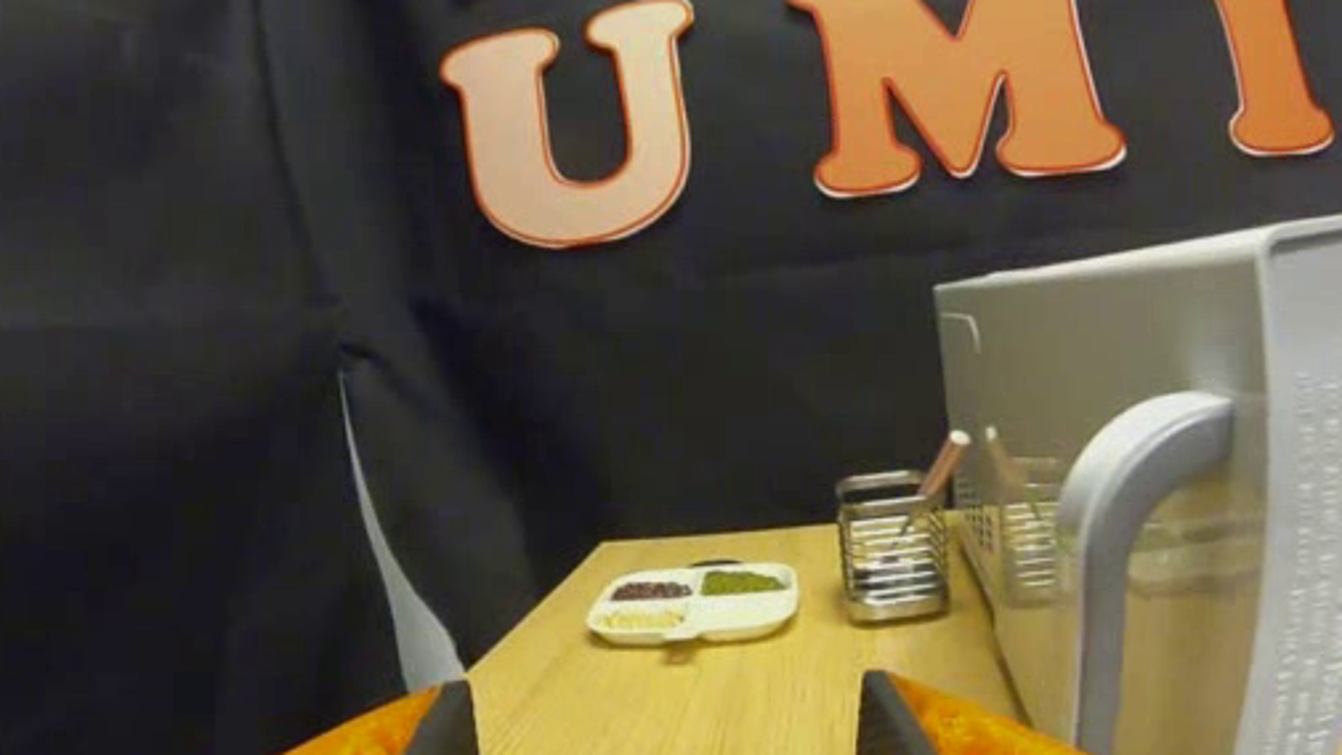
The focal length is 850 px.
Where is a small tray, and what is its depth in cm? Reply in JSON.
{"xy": [633, 620], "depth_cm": 60.0}
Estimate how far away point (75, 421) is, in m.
0.615
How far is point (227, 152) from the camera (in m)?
0.915
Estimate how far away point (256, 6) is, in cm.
103.8
